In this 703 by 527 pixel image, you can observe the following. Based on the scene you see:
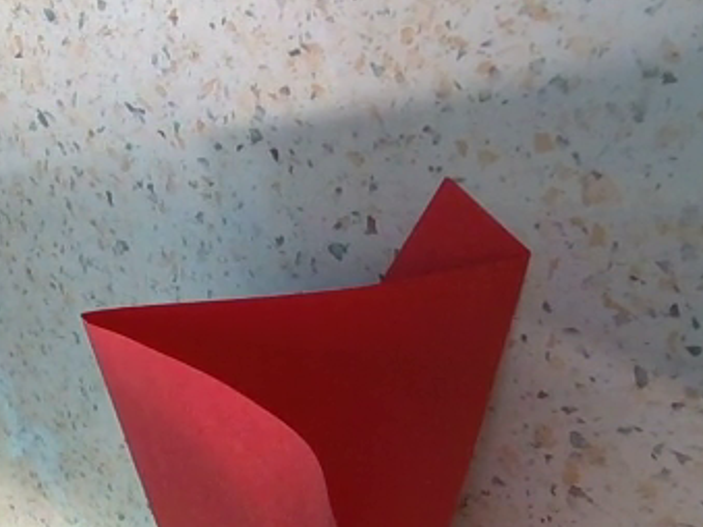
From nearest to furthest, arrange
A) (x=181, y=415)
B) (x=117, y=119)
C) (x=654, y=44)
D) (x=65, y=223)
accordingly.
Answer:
(x=654, y=44)
(x=181, y=415)
(x=117, y=119)
(x=65, y=223)

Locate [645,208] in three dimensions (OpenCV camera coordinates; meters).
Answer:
(0.038, -0.007, 0.108)

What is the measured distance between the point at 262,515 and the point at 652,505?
58 millimetres

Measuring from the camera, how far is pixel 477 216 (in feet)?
0.410

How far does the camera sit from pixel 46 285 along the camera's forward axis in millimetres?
227

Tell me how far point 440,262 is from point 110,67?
9.1cm

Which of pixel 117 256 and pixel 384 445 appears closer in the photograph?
pixel 384 445

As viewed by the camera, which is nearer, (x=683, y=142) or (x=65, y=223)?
(x=683, y=142)

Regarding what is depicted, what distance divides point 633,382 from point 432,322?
0.030 meters

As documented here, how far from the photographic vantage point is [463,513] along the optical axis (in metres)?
0.145

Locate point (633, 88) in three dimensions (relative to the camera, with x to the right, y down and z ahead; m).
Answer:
(0.035, -0.022, 0.105)

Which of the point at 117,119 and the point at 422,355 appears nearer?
the point at 422,355

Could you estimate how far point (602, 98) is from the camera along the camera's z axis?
0.108 metres

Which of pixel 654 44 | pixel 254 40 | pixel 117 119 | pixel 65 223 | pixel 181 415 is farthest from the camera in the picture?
pixel 65 223

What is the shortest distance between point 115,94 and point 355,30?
7.0 centimetres

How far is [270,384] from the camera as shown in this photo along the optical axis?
11.2 cm

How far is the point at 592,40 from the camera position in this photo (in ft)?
0.350

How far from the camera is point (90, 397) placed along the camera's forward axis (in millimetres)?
230

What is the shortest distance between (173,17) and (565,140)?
8.4 centimetres

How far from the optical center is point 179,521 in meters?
0.135

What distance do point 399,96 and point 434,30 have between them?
12mm

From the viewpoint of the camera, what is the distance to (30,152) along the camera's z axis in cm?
21.2

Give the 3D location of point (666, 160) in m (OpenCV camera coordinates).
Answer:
(0.039, -0.013, 0.104)
